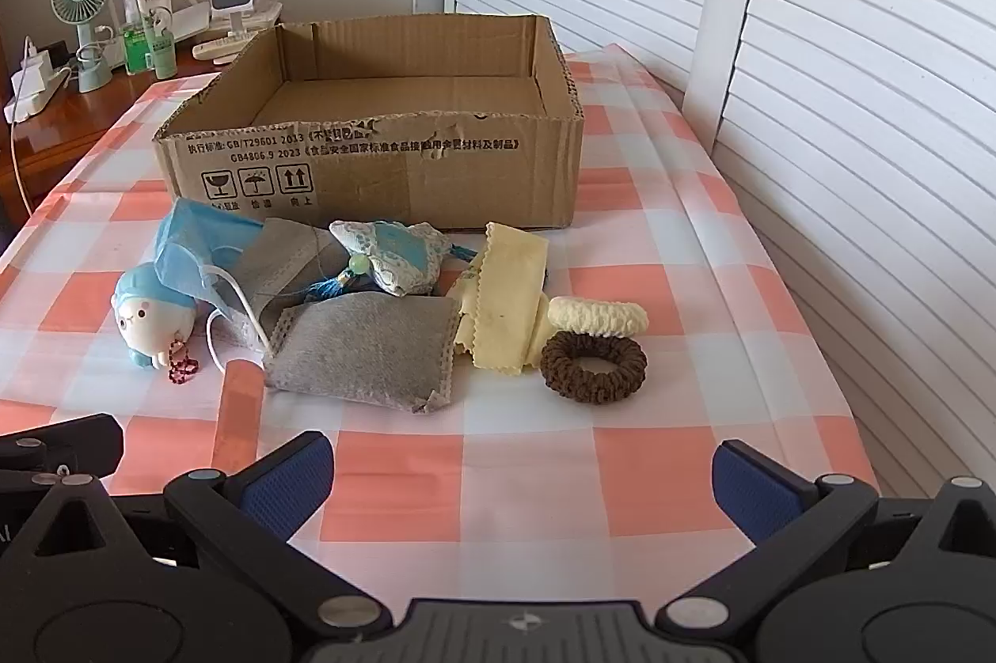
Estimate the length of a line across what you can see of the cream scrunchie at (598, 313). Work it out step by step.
True span ≈ 4.9 cm
Edge pixels: (545, 312), (649, 322)
Span in the image = √((649 − 545)² + (322 − 312)²) = 104 px
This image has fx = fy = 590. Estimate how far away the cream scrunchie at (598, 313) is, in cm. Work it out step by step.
Distance from the camera = focal length × true span ÷ span in the image = 590 × 4.9 ÷ 104 = 27.8 cm
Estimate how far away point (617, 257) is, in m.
0.35
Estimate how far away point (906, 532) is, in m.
0.08
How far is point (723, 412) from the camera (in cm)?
26.4
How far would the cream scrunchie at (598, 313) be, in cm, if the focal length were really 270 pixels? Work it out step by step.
Distance from the camera = focal length × true span ÷ span in the image = 270 × 4.9 ÷ 104 = 12.7 cm
